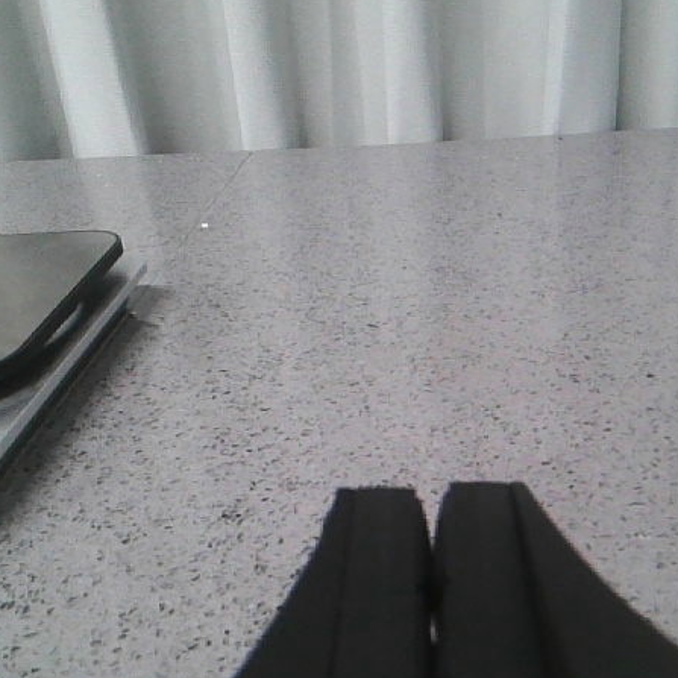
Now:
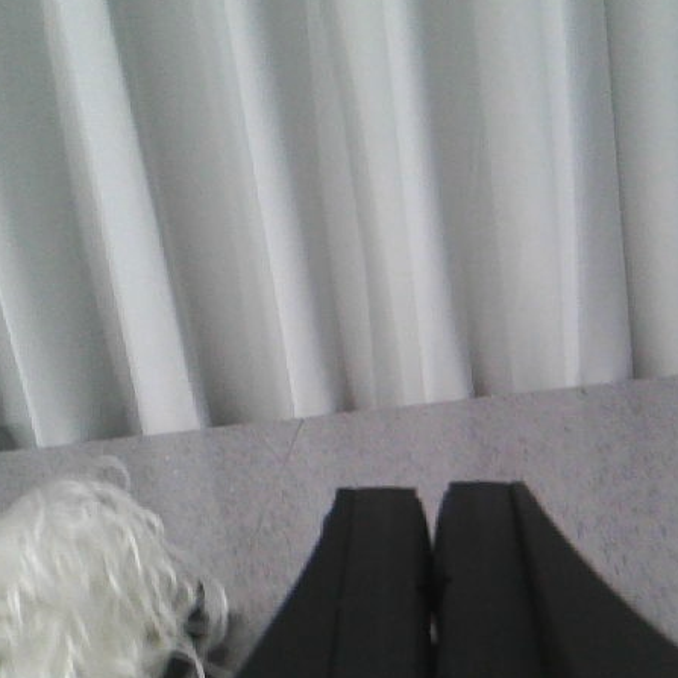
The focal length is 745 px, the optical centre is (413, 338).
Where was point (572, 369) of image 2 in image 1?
[551, 118]
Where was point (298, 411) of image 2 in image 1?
[246, 143]
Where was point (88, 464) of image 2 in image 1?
[12, 179]
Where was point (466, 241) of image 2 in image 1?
out of view
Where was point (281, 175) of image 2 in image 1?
out of view
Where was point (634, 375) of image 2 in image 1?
[617, 125]
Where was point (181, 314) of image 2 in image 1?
[114, 17]
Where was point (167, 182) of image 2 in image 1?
out of view
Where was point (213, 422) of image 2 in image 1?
[151, 149]
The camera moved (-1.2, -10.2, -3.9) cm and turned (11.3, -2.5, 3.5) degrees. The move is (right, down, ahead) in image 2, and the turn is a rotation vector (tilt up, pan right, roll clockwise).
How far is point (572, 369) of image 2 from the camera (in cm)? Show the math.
Match in image 1: (551, 118)
Lens distortion: small
With the camera's turn undone = (551, 118) rotated by (-11.3, 2.5, -3.5) degrees = (570, 261)
Parallax in y = 261 - 369 = -108 px
Pixels from centre = 261 - 338 = -77 px
Depth = (focal length × move down - pixels from centre × move ahead) / parallax = (745 × (-10.2) - (-77) × (-3.9)) / (-108) = (-7599 - 300.3) / (-108) = -7899.3 / (-108) = 73.1 cm
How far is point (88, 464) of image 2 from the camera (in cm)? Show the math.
Match in image 1: (12, 179)
Lens distortion: small
With the camera's turn undone = (12, 179) rotated by (-11.3, 2.5, -3.5) degrees = (56, 353)
Parallax in y = 353 - 464 = -111 px
Pixels from centre = 353 - 338 = 15 px
Depth = (focal length × move down - pixels from centre × move ahead) / parallax = (745 × (-10.2) - 15 × (-3.9)) / (-111) = (-7599 - (-58.5)) / (-111) = -7540.5 / (-111) = 67.9 cm
